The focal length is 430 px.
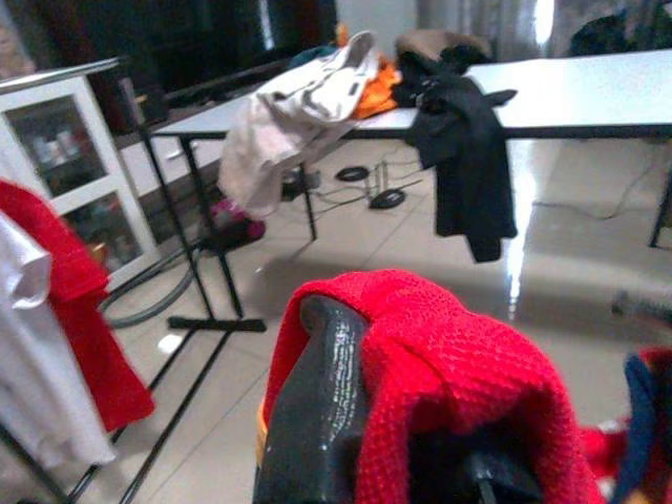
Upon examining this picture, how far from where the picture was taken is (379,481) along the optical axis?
63 mm

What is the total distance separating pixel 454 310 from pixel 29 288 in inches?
31.19

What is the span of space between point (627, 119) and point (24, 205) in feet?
3.326

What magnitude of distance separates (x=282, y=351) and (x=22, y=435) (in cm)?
97.6

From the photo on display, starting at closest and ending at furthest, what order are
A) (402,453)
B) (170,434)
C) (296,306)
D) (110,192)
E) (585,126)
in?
(402,453), (296,306), (585,126), (170,434), (110,192)

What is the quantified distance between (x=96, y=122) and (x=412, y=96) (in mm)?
1091

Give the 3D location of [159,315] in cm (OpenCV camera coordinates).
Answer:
(-62.4, 21.2, 148.8)

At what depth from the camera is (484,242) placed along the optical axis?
2.812 feet

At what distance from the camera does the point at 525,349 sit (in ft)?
0.201

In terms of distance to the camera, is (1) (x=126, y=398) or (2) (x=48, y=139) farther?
(2) (x=48, y=139)

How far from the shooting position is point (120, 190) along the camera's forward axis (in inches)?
60.79

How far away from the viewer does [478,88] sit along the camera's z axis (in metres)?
0.888

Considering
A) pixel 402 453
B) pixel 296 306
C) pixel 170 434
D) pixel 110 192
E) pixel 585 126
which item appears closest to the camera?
pixel 402 453

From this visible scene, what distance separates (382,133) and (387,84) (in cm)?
18.5

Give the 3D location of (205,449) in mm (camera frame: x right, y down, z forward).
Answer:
(-323, 476, 1040)

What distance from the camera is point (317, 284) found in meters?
0.090

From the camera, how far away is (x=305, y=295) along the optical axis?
0.302 feet

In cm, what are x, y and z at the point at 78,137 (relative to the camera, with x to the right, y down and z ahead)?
(-86.6, -39.5, 141.5)

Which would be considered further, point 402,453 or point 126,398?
point 126,398

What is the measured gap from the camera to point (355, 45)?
992 mm

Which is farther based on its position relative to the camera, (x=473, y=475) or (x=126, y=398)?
(x=126, y=398)

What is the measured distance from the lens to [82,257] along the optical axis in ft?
2.421

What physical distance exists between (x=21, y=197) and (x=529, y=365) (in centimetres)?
83.0
